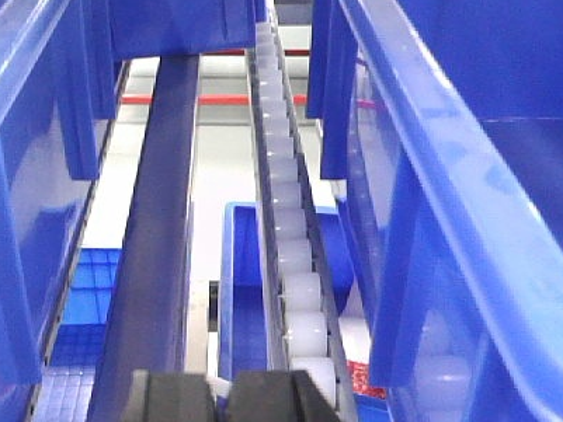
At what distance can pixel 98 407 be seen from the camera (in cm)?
30.0

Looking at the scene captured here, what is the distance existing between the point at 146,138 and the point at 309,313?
199 millimetres

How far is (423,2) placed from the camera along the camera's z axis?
0.520m

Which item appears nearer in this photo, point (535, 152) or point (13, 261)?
point (13, 261)

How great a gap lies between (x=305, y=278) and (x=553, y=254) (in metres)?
0.278

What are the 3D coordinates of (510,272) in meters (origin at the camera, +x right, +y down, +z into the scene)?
(0.049, 0.014, 0.156)

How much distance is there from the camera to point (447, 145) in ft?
0.673

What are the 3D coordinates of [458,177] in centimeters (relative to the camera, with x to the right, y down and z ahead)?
(4.7, -0.9, 19.0)

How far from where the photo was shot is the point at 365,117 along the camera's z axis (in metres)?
0.371

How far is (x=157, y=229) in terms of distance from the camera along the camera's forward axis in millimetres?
413

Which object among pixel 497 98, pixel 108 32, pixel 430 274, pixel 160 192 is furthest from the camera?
pixel 497 98

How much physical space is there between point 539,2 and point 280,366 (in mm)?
334

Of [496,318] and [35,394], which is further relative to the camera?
[35,394]

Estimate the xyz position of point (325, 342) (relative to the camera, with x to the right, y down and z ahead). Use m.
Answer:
(0.024, 0.074, 0.390)

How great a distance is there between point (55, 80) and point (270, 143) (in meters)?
0.221

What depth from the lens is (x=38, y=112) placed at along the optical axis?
1.091 ft

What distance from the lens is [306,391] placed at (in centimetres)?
10.3

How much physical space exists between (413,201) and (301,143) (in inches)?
13.07

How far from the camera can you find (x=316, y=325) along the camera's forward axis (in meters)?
0.398

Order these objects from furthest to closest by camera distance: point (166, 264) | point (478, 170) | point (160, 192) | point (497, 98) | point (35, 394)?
1. point (497, 98)
2. point (160, 192)
3. point (166, 264)
4. point (35, 394)
5. point (478, 170)

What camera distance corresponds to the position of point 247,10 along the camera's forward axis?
630 mm

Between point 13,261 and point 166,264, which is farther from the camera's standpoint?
point 166,264

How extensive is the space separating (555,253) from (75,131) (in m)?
0.334
